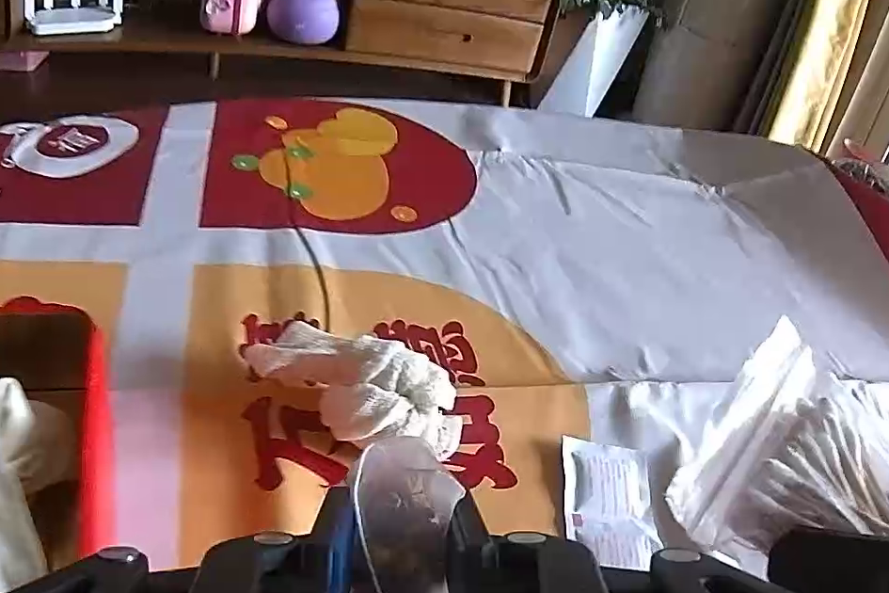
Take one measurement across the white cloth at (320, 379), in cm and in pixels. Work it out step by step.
True size ≈ 9.5 cm
Opposite edges: (248, 364), (450, 407)
Apparent size = √((450 − 248)² + (407 − 364)²) = 207 px
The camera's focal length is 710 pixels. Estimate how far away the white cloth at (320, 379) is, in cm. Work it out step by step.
Depth = focal length × true size ÷ apparent size = 710 × 9.5 ÷ 207 = 32.6 cm
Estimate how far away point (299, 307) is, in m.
0.403
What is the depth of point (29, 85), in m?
1.586
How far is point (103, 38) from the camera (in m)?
1.539
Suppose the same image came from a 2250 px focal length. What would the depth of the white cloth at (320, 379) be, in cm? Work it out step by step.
Depth = focal length × true size ÷ apparent size = 2250 × 9.5 ÷ 207 = 103.3 cm
